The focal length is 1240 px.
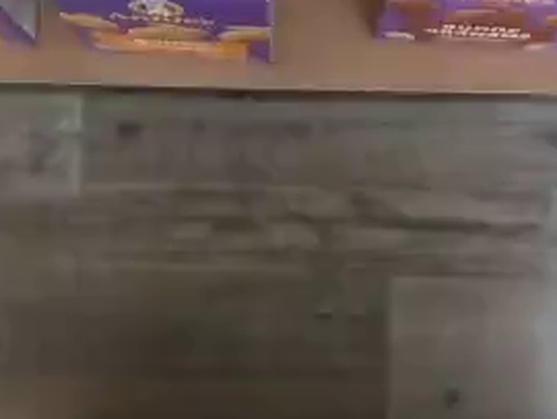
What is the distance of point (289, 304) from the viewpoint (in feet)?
3.240

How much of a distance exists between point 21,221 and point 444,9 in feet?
1.257

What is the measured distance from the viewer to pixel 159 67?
0.930 m

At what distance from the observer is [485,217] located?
0.991 m

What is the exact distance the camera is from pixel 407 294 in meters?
0.988

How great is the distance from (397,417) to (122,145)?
1.012 ft

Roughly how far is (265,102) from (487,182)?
188 millimetres

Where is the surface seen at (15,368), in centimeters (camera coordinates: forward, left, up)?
(98.6, 21.1, -12.7)

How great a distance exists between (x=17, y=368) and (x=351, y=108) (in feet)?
1.111

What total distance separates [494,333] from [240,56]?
0.980 feet

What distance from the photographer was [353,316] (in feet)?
3.236

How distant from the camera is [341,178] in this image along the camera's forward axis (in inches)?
39.15

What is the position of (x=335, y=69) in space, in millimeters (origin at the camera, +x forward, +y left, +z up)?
(931, -42, 103)

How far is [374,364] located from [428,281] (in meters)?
0.078

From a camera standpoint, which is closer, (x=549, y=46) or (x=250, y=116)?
(x=549, y=46)

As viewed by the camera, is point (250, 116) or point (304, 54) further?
point (250, 116)

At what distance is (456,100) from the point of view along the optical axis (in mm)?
998

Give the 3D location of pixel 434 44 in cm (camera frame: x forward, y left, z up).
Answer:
(92.1, -11.3, 11.9)

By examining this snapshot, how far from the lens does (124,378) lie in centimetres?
98.5

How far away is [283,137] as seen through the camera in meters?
0.997
